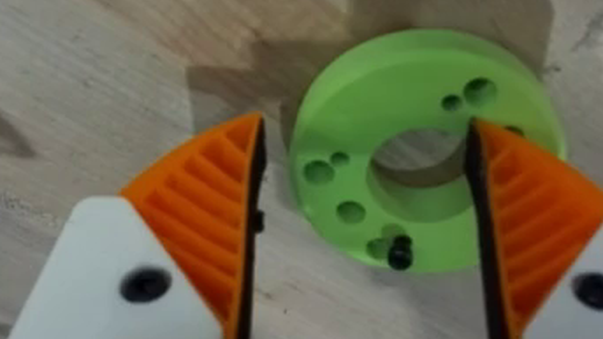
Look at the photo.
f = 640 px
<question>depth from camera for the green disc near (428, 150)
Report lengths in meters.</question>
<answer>0.220 meters</answer>
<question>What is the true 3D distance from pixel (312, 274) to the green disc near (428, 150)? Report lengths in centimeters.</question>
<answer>7.5 centimeters</answer>
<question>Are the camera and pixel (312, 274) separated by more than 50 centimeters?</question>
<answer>no</answer>
